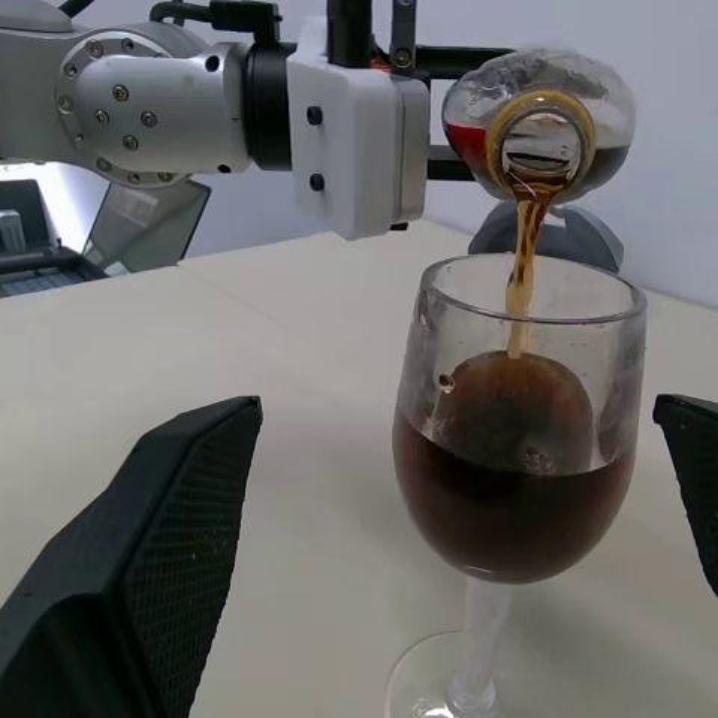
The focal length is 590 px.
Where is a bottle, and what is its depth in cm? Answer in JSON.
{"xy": [542, 115], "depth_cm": 16.1}
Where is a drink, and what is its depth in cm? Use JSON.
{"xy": [507, 494], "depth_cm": 15.2}
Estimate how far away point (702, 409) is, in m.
0.091
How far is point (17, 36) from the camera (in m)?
0.207
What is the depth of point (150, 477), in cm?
6.8
